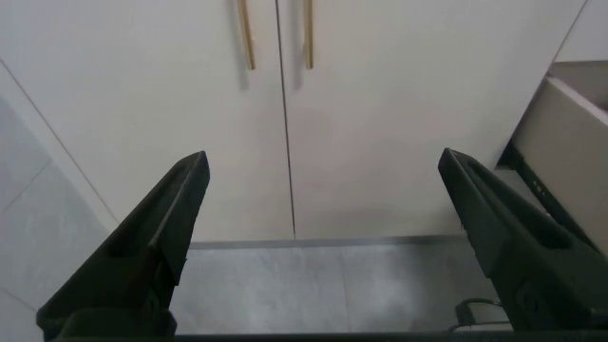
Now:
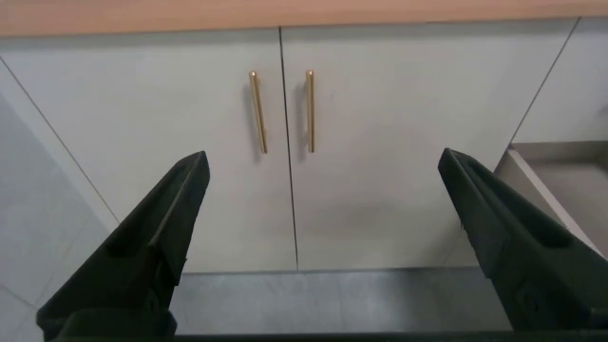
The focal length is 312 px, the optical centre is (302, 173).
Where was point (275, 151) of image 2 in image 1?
[265, 72]
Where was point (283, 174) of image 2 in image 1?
[276, 106]
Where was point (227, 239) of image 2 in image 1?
[212, 198]
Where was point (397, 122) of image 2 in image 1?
[415, 29]
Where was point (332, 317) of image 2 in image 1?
[335, 294]
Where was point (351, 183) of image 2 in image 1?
[357, 121]
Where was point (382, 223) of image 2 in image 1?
[392, 177]
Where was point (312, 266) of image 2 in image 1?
[311, 234]
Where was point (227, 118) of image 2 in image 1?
[204, 20]
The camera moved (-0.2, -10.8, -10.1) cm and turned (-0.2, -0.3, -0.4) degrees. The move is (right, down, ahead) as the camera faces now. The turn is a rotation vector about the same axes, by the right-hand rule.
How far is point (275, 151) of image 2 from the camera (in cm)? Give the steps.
In image 1: (265, 72)
Lens distortion: small
Corrected for the turn = (265, 72) rotated by (0.2, 0.3, 0.4) degrees = (267, 71)
Shift in y = 71 - 151 = -80 px
Pixels from centre = 71 - 173 = -102 px
Depth = (focal length × move down - pixels from centre × move ahead) / shift = (312 × (-10.8) - (-102) × (-10.1)) / (-80) = (-3369.6 - 1030.2) / (-80) = -4399.8 / (-80) = 55.0 cm
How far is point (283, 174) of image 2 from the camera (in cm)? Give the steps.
In image 1: (276, 106)
Lens distortion: small
Corrected for the turn = (276, 106) rotated by (0.2, 0.3, 0.4) degrees = (278, 105)
Shift in y = 105 - 174 = -69 px
Pixels from centre = 105 - 173 = -68 px
Depth = (focal length × move down - pixels from centre × move ahead) / shift = (312 × (-10.8) - (-68) × (-10.1)) / (-69) = (-3369.6 - 686.8) / (-69) = -4056.4 / (-69) = 58.8 cm
